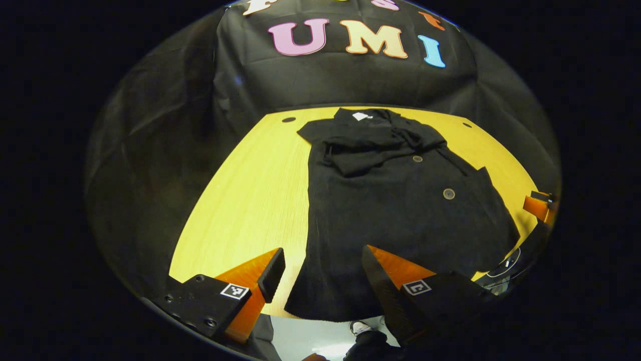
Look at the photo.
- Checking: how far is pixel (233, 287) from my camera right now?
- Depth: 61 mm.
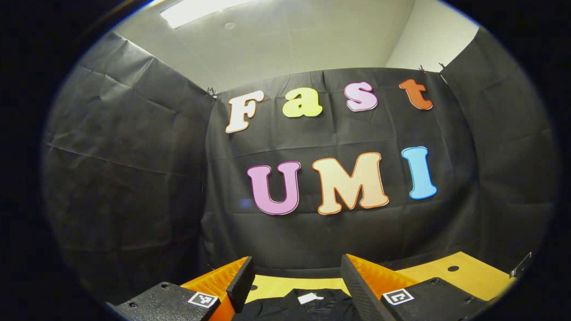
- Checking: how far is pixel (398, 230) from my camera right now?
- Depth: 599 mm.
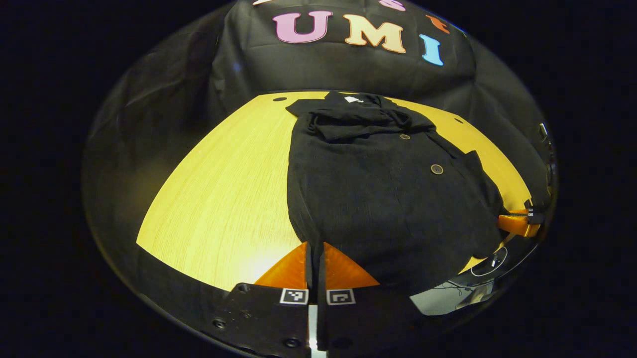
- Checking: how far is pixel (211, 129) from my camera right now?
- Depth: 651 mm.
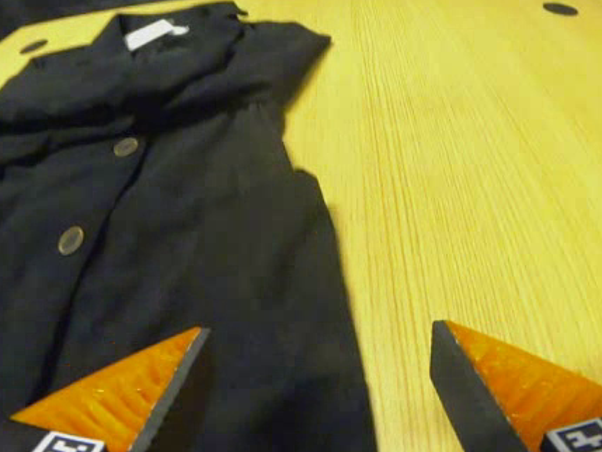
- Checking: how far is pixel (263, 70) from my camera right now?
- Depth: 387 mm.
